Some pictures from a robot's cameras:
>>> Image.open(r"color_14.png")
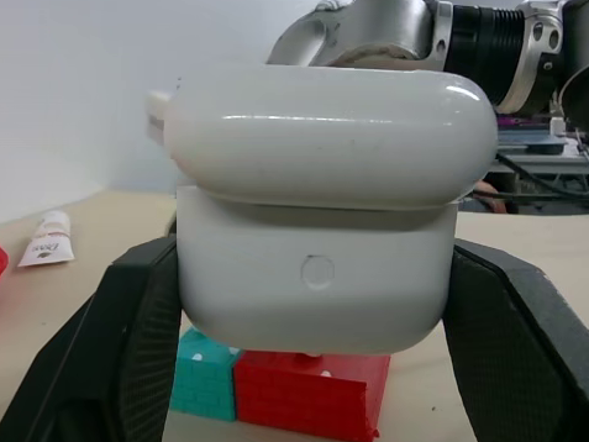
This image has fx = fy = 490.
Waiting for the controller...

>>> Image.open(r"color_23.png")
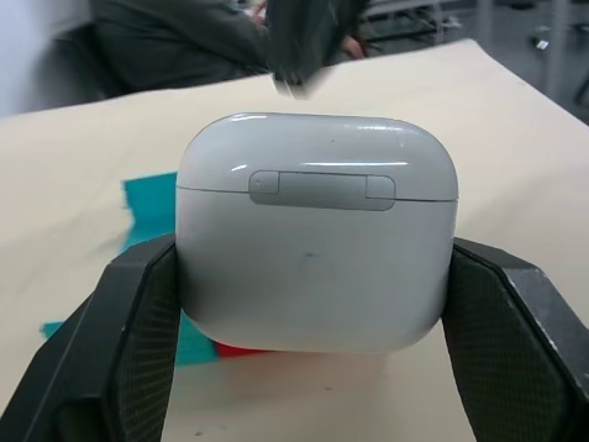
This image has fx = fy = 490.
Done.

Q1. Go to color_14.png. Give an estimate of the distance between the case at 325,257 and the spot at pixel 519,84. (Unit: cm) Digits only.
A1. 23.3

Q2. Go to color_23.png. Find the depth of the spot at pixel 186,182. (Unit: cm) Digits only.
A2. 9.0

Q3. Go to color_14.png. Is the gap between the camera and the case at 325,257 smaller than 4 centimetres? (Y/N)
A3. N

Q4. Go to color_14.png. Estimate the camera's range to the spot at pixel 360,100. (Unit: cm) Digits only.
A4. 7.6

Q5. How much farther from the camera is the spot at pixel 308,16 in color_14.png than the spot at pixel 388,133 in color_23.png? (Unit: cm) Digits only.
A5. 21.3

